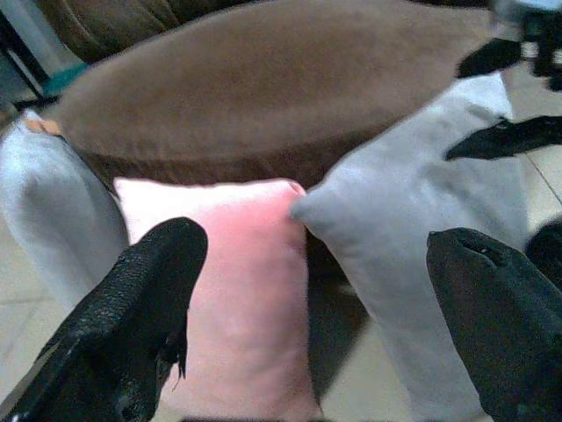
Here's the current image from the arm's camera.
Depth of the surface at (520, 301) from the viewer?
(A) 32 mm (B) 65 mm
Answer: B
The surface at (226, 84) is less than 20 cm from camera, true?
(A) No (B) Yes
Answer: A
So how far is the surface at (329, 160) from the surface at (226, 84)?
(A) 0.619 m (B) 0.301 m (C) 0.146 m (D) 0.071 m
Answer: C
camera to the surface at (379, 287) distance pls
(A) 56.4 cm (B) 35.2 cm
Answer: B
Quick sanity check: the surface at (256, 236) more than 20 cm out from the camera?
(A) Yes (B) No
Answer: A
